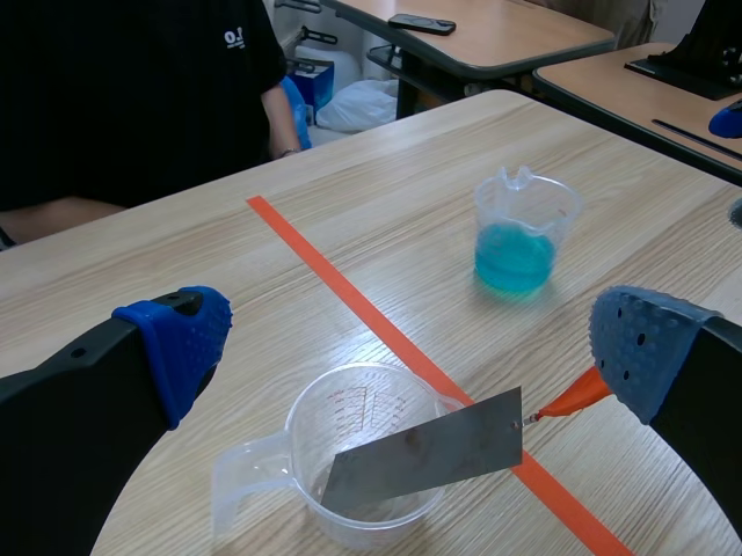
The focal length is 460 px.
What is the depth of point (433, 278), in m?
0.457
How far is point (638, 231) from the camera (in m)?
0.522
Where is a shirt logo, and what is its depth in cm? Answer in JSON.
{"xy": [233, 39], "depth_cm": 63.1}
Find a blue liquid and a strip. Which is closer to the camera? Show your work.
Blue liquid: pixel (514, 261), depth: about 41.5 cm
Strip: pixel (565, 506), depth: about 30.5 cm
Depths: 30.5 < 41.5
Closer: strip
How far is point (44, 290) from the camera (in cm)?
43.1
